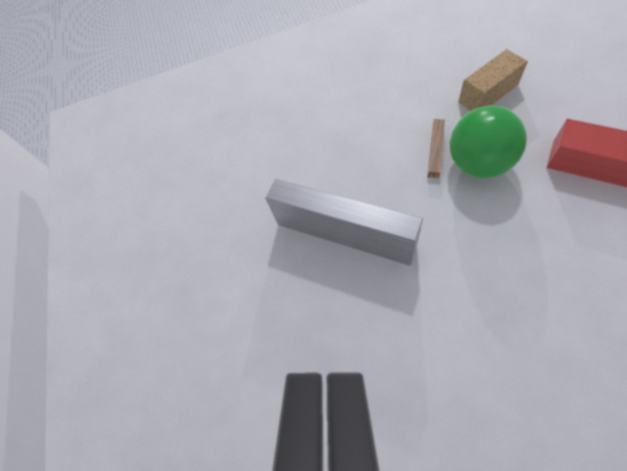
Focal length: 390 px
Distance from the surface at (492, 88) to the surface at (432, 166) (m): 0.10 m
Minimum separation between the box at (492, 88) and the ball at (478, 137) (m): 0.03 m
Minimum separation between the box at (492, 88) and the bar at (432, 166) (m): 0.03 m
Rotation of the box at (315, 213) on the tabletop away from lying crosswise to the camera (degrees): 22°
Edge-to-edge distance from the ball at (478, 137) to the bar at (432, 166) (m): 0.01 m
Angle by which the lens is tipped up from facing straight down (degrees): 28°
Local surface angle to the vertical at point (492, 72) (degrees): 90°
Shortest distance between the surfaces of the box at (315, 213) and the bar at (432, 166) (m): 0.08 m
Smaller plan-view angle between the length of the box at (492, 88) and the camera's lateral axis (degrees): 37°
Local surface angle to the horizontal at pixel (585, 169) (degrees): 90°
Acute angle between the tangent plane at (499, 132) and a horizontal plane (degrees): 25°
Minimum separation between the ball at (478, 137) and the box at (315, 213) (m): 0.08 m
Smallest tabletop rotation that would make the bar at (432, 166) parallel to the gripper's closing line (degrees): 78°
